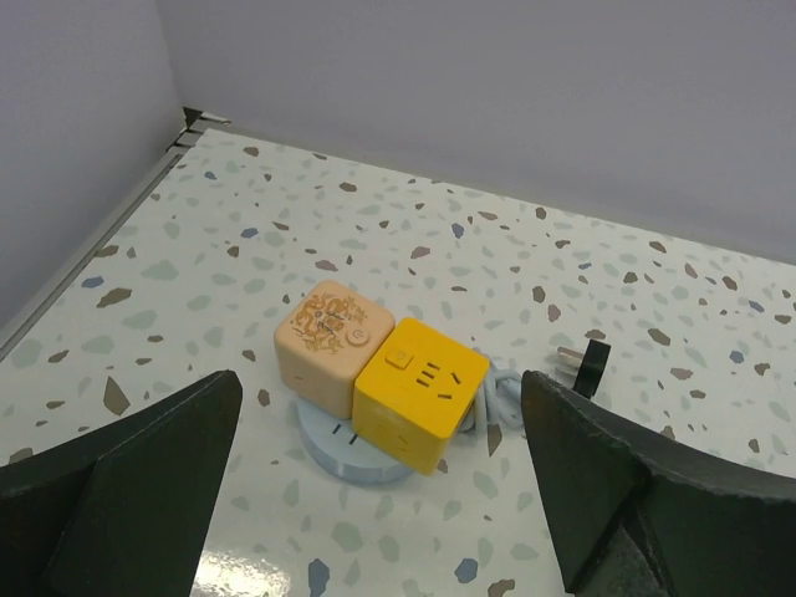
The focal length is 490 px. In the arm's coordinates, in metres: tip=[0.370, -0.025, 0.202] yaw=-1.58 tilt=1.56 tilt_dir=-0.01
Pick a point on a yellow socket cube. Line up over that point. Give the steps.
Yellow socket cube: pixel (417, 392)
Spot straight below the gripper: (351, 549)
Offset right in the image ~ 0.027 m
Offset up in the image ~ 0.057 m
Image right, in the arm's axes = (cos(yaw), sin(yaw)) = (cos(-1.58), sin(-1.58)) = (-0.009, -1.000)
Image up, in the arm's axes = (-sin(yaw), cos(yaw)) = (1.000, -0.009)
Move = offset right * image right + offset up * image up = 0.027 * (-0.009, -1.000) + 0.057 * (1.000, -0.009) = (0.057, -0.028) m
Goal = tip + move = (0.370, -0.025) + (0.057, -0.028) = (0.427, -0.053) m
Length of the move = sqrt(0.057**2 + (-0.028)**2) = 0.064 m
Lined up before the move (within 0.02 m)? 0.064 >= 0.02, so no
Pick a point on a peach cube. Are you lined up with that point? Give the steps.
Peach cube: pixel (330, 342)
Spot straight below the gripper: (351, 549)
Offset right in the image ~ -0.023 m
Offset up in the image ~ 0.085 m
Image right, in the arm's axes = (cos(yaw), sin(yaw)) = (cos(-1.58), sin(-1.58)) = (-0.009, -1.000)
Image up, in the arm's axes = (-sin(yaw), cos(yaw)) = (1.000, -0.009)
Move = offset right * image right + offset up * image up = -0.023 * (-0.009, -1.000) + 0.085 * (1.000, -0.009) = (0.085, 0.022) m
Goal = tip + move = (0.370, -0.025) + (0.085, 0.022) = (0.455, -0.003) m
Length of the move = sqrt(0.085**2 + 0.022**2) = 0.088 m
Lined up (within 0.02 m)? 0.088 >= 0.02, so no
